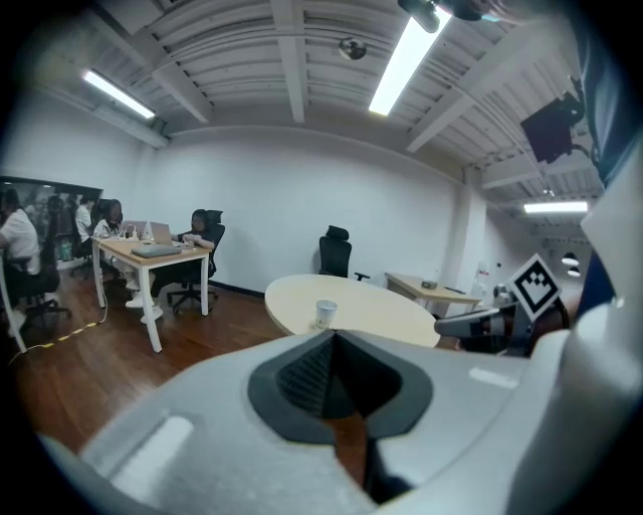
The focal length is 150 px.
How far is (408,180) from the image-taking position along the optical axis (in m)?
1.91

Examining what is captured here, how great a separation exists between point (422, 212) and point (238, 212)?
257.8 centimetres

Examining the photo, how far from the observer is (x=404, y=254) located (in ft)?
6.71

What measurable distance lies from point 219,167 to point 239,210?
721 millimetres

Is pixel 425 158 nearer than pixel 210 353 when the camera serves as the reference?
No

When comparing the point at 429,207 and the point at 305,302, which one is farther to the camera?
the point at 429,207

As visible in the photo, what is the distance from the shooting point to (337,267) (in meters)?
1.79

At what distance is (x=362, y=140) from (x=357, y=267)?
1.74 m

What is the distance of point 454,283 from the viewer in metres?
2.00

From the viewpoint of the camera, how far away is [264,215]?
5.978 feet

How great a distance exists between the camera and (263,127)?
1580 millimetres

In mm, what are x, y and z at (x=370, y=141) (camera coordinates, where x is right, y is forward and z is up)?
(600, 1746, 1579)

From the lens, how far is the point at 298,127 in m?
1.63

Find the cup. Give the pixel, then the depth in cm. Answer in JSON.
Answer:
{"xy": [327, 314], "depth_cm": 46.8}

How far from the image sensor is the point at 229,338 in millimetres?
1072

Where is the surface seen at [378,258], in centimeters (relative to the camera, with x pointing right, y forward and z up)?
(71.2, 201.8, -2.2)

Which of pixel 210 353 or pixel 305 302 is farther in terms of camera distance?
pixel 210 353

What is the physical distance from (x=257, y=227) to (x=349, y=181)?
1329 millimetres
